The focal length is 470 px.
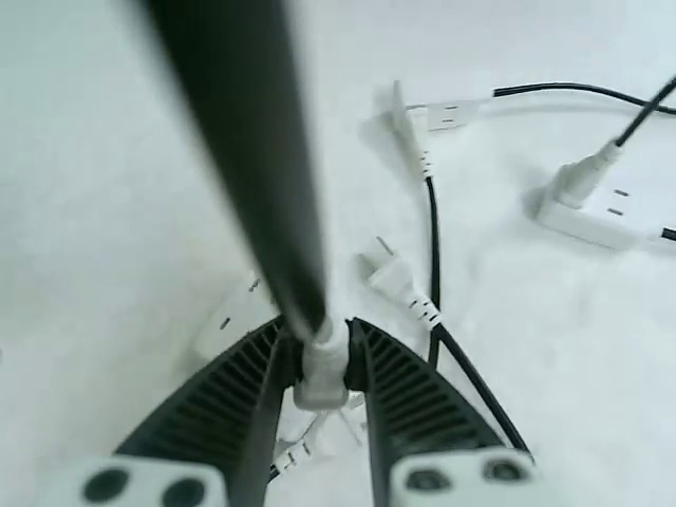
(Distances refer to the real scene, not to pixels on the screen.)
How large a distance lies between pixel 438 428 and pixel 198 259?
0.623 feet

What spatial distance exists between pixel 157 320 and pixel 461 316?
0.149m

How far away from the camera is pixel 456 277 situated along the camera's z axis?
24.1 cm

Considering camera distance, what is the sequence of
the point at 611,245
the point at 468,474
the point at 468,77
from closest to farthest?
the point at 468,474 < the point at 611,245 < the point at 468,77

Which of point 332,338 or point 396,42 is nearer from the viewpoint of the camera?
point 332,338

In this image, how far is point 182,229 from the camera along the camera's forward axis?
256 mm

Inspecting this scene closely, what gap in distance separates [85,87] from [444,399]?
0.306m

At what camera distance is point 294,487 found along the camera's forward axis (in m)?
0.204

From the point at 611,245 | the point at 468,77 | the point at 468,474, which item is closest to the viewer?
the point at 468,474

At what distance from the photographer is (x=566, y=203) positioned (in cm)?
23.4

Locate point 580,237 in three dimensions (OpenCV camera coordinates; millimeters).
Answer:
(119, -9, 246)

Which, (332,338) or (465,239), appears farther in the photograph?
(465,239)

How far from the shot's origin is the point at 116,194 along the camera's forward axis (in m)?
0.267

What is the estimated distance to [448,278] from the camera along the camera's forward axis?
241 mm

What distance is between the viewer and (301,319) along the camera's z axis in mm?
116

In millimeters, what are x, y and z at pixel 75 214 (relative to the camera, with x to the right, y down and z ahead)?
(-150, -21, 262)

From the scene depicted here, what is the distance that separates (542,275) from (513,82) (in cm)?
12.5

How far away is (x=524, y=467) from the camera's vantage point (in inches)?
2.88

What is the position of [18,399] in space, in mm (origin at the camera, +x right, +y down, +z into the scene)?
(-154, 68, 222)

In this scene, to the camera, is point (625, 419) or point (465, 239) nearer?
point (625, 419)

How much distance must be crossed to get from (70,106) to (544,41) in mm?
298

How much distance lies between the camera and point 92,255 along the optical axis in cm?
25.2

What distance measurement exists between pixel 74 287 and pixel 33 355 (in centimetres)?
3.7
